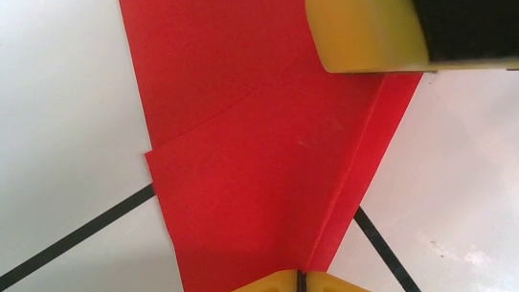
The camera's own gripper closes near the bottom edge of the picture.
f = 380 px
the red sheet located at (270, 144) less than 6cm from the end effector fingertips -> yes
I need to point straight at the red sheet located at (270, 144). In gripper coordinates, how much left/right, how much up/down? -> left by 1.0cm, then up by 2.1cm
